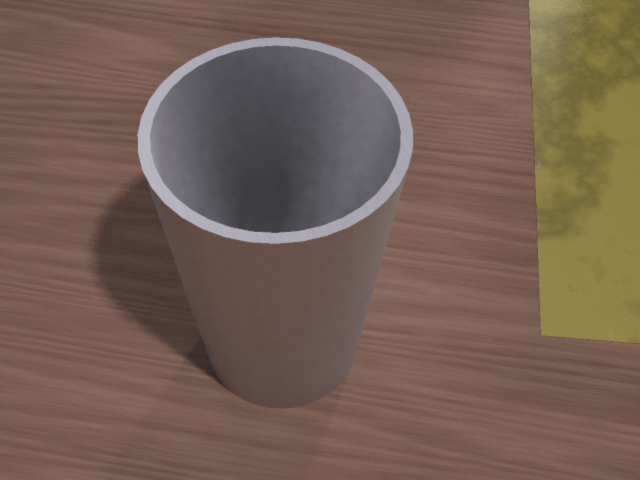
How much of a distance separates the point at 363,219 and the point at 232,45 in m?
0.07

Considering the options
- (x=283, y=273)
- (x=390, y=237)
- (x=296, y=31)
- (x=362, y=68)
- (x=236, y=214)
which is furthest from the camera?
(x=296, y=31)

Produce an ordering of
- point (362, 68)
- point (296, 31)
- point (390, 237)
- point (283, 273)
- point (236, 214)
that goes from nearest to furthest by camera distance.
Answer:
1. point (283, 273)
2. point (362, 68)
3. point (236, 214)
4. point (390, 237)
5. point (296, 31)

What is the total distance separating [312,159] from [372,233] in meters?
0.06

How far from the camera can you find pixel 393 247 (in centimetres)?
36.8

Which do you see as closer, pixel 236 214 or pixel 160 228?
pixel 236 214

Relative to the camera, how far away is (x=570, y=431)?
328mm

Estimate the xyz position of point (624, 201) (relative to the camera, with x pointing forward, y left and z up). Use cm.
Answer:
(38.0, -10.6, 1.3)

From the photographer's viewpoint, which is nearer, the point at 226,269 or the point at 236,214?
the point at 226,269

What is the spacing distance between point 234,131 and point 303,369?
0.228 ft

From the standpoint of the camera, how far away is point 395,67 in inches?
16.49

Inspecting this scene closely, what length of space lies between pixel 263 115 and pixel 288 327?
0.06m

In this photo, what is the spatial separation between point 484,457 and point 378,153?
99 millimetres

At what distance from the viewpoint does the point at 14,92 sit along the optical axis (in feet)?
1.34

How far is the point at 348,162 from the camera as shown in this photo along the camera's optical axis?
30.4 cm

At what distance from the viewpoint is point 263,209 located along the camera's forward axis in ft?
1.08

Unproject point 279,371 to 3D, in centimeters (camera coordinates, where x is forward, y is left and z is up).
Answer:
(30.7, 1.1, -3.7)

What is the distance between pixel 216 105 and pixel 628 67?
196 mm

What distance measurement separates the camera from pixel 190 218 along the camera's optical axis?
0.822 feet

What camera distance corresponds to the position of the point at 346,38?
16.85 inches

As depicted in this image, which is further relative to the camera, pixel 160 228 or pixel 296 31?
pixel 296 31

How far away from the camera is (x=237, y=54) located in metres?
0.28

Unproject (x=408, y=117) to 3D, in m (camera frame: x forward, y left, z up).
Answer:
(0.270, -0.022, 0.030)
